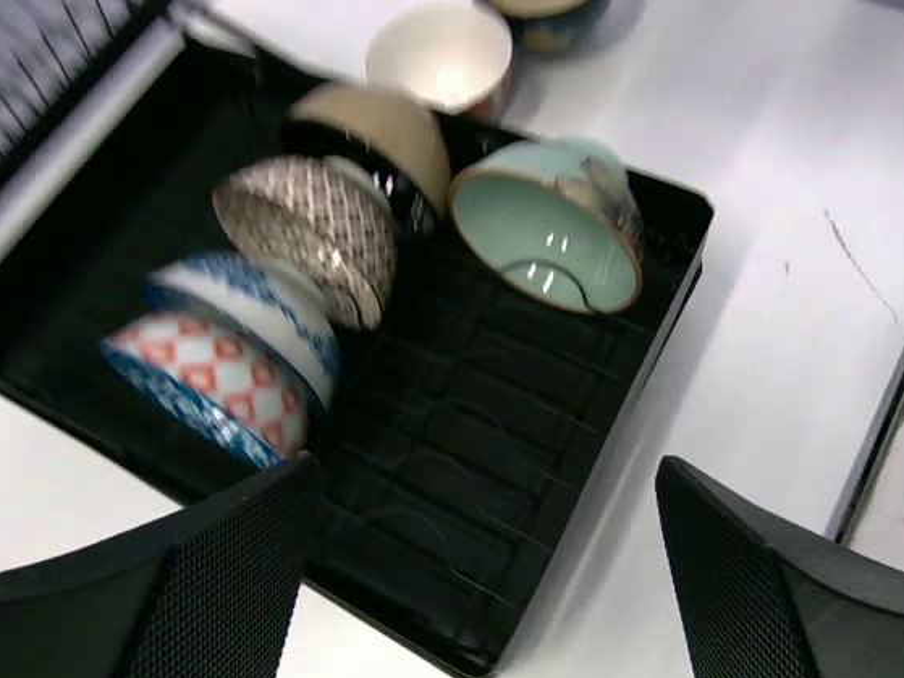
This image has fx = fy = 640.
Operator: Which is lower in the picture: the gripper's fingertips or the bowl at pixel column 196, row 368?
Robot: the gripper's fingertips
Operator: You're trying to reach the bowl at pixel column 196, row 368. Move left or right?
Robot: left
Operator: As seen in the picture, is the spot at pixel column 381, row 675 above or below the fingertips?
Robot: below
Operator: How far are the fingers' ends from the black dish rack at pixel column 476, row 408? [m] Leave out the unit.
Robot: 0.26
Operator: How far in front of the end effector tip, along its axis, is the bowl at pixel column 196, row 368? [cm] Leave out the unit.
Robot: 12
